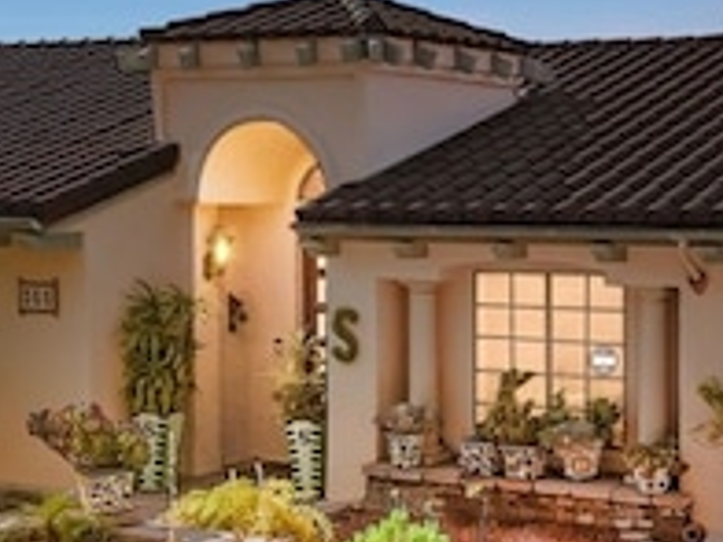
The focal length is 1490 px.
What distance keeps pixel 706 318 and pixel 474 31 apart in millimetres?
5296

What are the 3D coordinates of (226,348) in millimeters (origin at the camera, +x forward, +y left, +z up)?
(16256, 1362, -816)

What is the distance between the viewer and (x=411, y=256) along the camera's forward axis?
13601mm

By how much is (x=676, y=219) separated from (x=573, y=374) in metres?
2.16

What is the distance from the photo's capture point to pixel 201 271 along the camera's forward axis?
621 inches

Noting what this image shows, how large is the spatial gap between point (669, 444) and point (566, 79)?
243 inches

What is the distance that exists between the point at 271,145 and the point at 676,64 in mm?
4663

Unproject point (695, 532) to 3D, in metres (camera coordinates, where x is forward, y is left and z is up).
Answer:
(11.75, -2.67, -2.11)

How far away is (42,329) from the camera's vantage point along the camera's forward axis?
15090mm

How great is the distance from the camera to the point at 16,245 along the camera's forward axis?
50.0 ft

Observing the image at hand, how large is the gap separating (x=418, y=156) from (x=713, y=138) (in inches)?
117

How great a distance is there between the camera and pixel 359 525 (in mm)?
13357

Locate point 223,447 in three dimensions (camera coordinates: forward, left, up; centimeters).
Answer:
(1622, 140, -186)

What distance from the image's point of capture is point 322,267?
15208mm

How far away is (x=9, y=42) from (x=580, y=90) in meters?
9.22

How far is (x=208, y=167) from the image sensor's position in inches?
612

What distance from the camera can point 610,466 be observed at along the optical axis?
500 inches

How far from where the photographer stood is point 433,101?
1529cm
